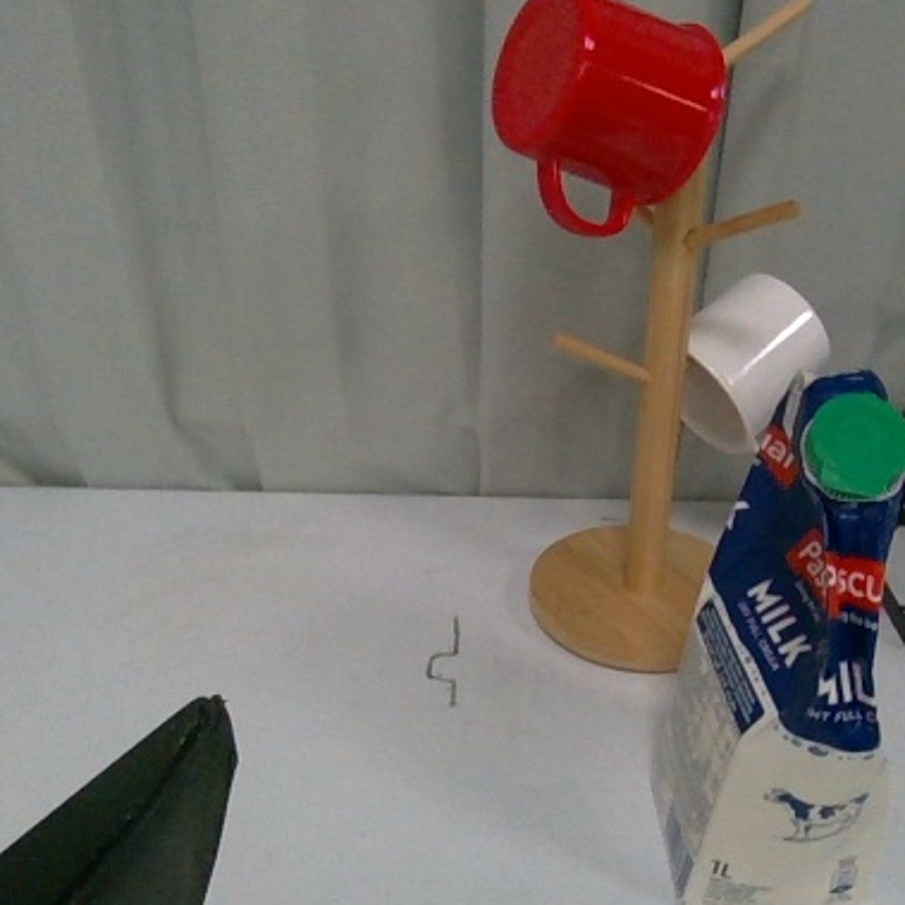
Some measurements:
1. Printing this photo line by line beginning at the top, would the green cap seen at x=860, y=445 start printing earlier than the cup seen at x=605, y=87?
No.
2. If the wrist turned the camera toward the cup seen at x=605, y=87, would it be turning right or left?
Right.
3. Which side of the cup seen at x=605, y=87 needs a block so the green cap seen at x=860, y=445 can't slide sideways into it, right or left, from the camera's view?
Right.
